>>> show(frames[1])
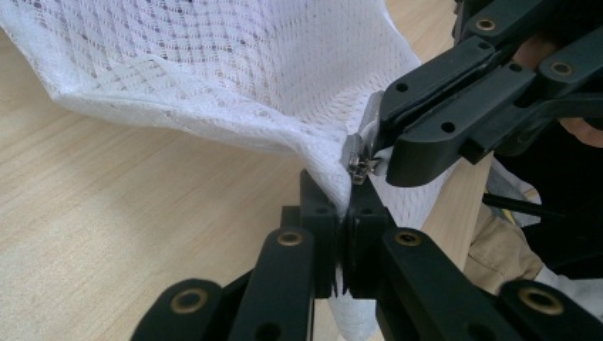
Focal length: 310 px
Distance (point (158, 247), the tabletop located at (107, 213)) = 0.025 m
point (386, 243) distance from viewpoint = 0.069 m
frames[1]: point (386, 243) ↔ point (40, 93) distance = 0.158 m
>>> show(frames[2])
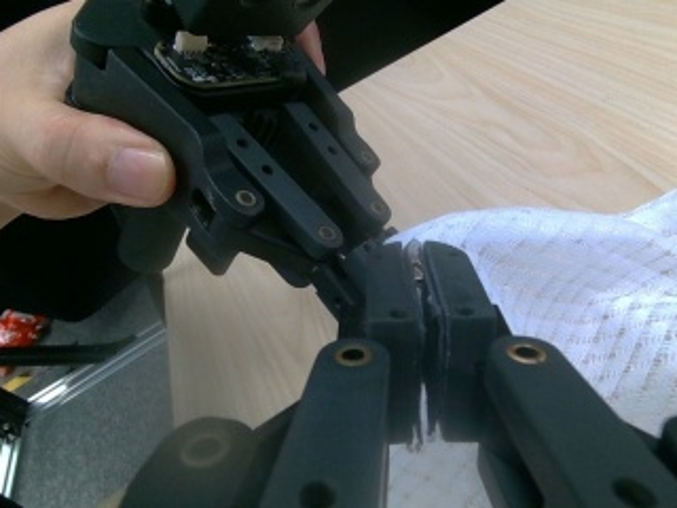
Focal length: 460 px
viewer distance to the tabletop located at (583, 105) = 0.270 m
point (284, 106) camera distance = 0.160 m
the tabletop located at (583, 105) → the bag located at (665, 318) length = 0.165 m
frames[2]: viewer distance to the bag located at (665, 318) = 0.156 m
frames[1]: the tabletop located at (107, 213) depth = 0.129 m
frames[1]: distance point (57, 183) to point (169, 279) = 0.060 m
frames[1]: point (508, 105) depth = 0.081 m
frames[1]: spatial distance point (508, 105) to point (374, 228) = 0.049 m
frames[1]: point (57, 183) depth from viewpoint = 0.124 m
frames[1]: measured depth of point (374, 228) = 0.075 m
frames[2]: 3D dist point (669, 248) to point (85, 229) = 1.128 m
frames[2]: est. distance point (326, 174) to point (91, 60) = 0.074 m
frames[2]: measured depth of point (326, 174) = 0.153 m
